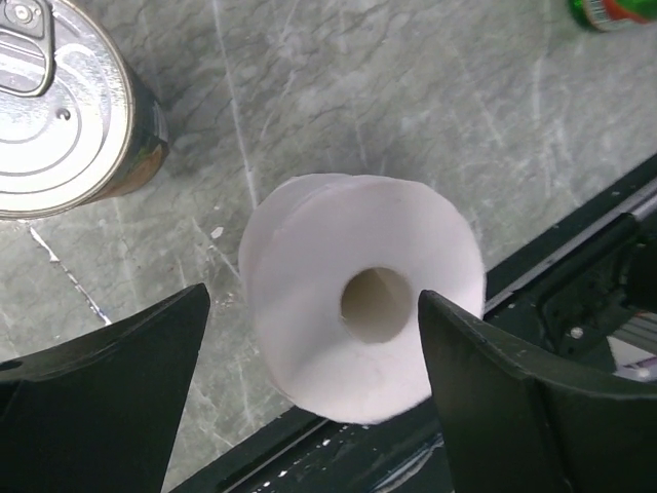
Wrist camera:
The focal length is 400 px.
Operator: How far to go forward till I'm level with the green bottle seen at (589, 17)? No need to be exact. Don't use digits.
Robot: Twenty-two centimetres
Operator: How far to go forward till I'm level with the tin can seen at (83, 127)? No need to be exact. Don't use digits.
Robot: Three centimetres
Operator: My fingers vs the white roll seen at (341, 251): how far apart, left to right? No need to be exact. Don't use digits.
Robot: Right one centimetre
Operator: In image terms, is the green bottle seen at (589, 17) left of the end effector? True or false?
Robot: False
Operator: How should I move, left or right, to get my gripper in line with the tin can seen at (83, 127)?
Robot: Left
